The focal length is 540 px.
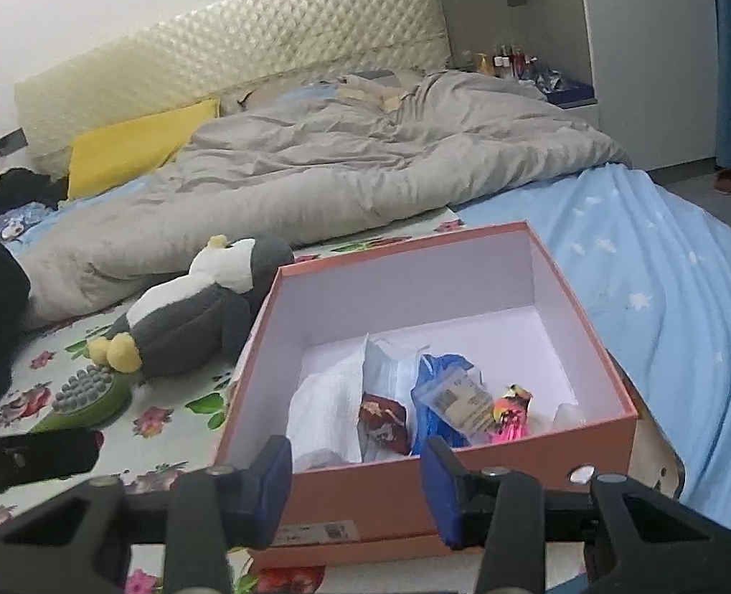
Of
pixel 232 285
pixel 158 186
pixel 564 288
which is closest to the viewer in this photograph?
pixel 564 288

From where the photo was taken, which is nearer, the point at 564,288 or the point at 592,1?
the point at 564,288

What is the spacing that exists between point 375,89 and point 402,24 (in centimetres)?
78.3

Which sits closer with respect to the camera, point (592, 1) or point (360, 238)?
point (360, 238)

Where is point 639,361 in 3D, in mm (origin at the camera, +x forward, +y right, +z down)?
(520, 297, 66)

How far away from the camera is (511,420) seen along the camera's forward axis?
0.433 meters

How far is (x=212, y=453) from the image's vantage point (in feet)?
1.840

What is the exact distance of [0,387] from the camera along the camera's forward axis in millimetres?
749

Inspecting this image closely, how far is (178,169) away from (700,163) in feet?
7.318

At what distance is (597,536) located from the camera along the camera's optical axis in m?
0.082

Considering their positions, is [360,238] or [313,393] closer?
[313,393]

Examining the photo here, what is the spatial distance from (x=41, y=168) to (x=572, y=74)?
2297 millimetres

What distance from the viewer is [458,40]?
6.838 feet

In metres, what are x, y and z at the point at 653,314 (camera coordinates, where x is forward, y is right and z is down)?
(0.574, 0.345, 0.017)

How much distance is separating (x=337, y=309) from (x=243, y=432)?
263 mm

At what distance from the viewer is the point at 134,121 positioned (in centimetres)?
194.0

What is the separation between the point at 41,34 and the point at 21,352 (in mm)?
1718

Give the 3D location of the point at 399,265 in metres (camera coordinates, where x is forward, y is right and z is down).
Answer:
(0.638, 0.041, -0.038)

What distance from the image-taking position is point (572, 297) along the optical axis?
453mm

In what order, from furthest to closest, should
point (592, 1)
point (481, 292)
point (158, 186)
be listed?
1. point (592, 1)
2. point (158, 186)
3. point (481, 292)

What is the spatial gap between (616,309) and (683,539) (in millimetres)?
590

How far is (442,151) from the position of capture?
3.370 feet

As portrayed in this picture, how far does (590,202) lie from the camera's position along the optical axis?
86.6 cm
